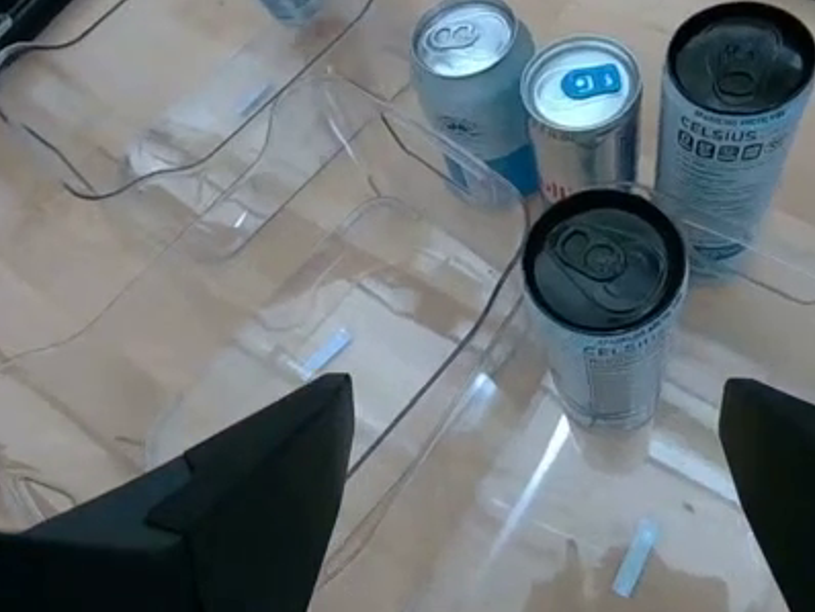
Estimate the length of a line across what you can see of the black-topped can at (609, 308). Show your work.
True size ≈ 4.9 cm
Edges: (530, 299), (679, 316)
Size in the image = √((679 − 530)² + (316 − 299)²) = 150 px
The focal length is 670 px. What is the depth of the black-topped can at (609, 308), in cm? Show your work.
Distance = focal length × true size ÷ size in the image = 670 × 4.9 ÷ 150 = 21.9 cm
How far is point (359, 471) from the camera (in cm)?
37.3
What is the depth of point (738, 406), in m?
0.102
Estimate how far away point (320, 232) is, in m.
0.444
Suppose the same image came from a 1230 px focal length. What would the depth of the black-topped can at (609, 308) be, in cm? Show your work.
Distance = focal length × true size ÷ size in the image = 1230 × 4.9 ÷ 150 = 40.2 cm
